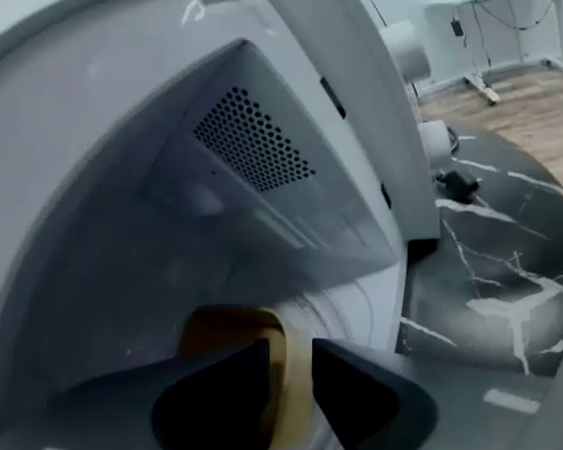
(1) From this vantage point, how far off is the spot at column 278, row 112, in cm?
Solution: 7.4 cm
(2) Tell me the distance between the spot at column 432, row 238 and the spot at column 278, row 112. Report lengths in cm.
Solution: 18.2 cm
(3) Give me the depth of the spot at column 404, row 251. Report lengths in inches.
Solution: 6.5 in
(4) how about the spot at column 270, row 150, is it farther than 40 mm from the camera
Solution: yep
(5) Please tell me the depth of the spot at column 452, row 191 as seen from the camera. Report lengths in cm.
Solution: 19.0 cm
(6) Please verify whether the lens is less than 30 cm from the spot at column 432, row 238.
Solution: yep
